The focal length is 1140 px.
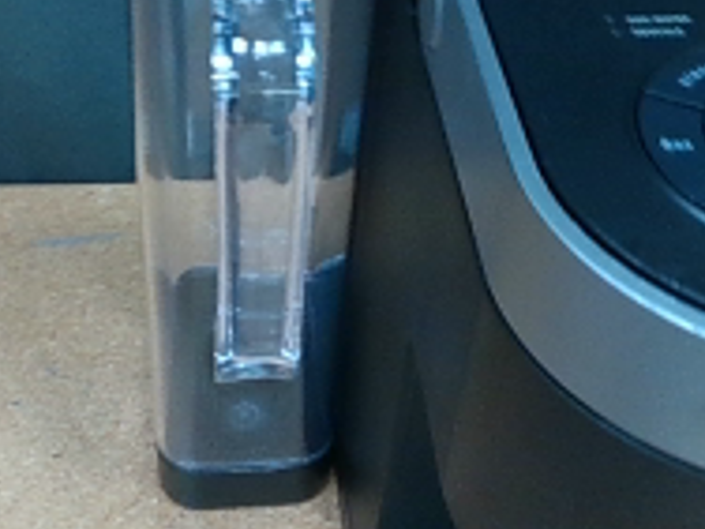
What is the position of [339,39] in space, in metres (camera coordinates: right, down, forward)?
(-0.004, -0.067, 0.336)

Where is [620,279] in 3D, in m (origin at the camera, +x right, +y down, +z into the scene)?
(0.047, 0.003, 0.201)

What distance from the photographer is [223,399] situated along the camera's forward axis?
0.46 meters

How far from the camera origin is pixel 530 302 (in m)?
0.22

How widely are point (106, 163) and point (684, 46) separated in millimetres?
450

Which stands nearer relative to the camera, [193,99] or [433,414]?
[433,414]

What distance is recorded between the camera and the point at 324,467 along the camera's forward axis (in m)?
0.51

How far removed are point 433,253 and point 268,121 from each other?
0.186ft

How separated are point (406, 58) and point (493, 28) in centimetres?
6.5

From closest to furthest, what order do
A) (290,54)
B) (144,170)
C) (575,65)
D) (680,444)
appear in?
(680,444), (575,65), (290,54), (144,170)

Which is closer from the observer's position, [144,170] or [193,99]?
[193,99]

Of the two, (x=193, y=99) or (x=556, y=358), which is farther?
(x=193, y=99)

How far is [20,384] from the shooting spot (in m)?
0.55

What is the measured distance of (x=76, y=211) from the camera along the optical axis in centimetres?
63.2

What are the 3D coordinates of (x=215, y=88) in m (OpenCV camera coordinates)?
(-0.036, -0.046, 0.300)

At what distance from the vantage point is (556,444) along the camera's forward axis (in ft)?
0.77

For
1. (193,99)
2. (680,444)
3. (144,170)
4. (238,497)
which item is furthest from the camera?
(238,497)

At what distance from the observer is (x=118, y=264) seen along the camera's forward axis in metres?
0.61

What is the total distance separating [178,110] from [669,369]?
189 millimetres

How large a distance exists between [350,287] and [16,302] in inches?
9.23

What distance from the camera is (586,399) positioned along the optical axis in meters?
0.22

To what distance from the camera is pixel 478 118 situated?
244mm

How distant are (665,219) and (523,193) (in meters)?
0.03
